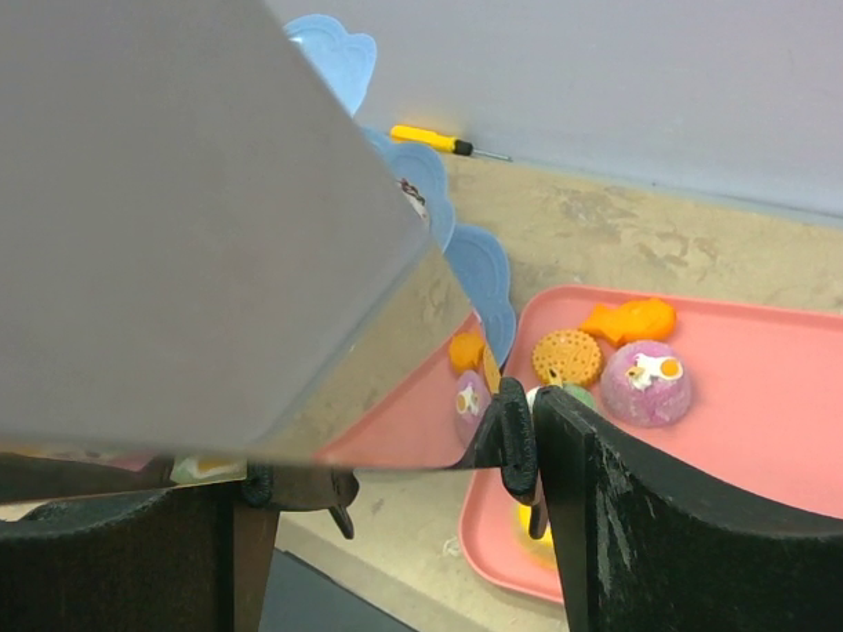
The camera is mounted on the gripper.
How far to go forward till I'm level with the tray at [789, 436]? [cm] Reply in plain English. Ignoring sideways offset, the tray at [789, 436] is ahead of the fingertips along the approach axis by 9.3 cm.
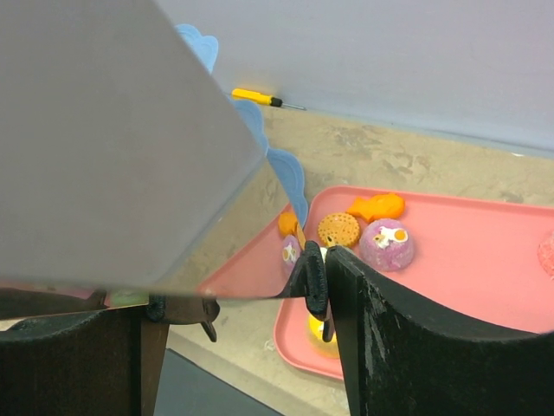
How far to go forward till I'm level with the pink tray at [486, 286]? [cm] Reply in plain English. Ignoring sideways offset, the pink tray at [486, 286] is ahead of the fingertips along the approach axis by 8.9 cm.
